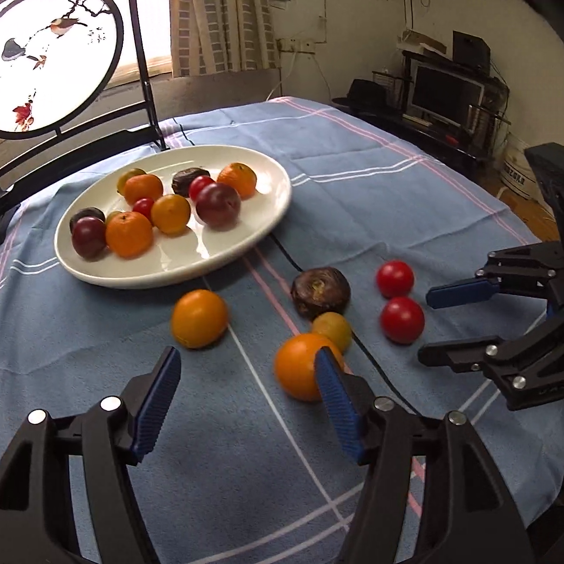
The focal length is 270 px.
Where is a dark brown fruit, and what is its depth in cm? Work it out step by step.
Position in the image: (319, 290)
Edge pixels: (292, 299), (350, 286)
Size in pixels = sqrt((350 - 292)^2 + (299 - 286)^2) = 59 px
Actual size: about 4.1 cm
Distance from the camera = focal length * actual size / size in pixels = 270 * 4.1 / 59 = 18.8 cm
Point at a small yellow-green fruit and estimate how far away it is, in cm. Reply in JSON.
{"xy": [332, 331], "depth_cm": 14.9}
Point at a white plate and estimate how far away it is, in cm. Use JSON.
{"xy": [181, 270], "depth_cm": 17.3}
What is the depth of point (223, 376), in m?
0.16
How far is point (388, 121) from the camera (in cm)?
89.7
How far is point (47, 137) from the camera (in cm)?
72.7
